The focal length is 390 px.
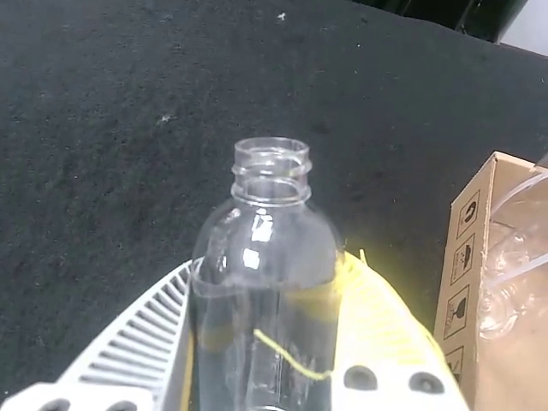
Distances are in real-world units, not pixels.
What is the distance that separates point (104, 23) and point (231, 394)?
34.1 cm

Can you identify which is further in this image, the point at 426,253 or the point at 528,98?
the point at 528,98

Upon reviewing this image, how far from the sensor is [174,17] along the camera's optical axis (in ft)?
1.173

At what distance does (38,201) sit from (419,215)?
0.798 feet

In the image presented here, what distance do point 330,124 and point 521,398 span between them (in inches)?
8.18

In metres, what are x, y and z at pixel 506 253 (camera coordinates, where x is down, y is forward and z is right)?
(0.034, 0.247, 0.154)

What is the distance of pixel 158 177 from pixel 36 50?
16.1 centimetres

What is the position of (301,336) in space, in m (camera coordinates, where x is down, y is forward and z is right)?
(0.034, 0.098, 0.010)

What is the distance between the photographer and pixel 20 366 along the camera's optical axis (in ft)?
0.618

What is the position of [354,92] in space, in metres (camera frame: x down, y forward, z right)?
(-0.089, 0.325, 0.076)

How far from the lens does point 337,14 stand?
15.14 inches

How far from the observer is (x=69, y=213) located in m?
0.237

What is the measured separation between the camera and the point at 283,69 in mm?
333

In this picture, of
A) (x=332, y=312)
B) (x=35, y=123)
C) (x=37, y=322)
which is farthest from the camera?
(x=35, y=123)

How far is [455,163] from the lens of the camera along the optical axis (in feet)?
0.958

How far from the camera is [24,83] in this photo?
11.44 inches

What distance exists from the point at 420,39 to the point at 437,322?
27.7 centimetres

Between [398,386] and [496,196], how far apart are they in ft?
0.670

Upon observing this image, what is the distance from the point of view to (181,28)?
350 millimetres

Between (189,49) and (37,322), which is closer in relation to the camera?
(37,322)

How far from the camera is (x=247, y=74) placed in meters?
0.325

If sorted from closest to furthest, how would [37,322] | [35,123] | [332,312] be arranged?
[332,312] < [37,322] < [35,123]

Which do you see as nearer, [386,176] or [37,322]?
[37,322]
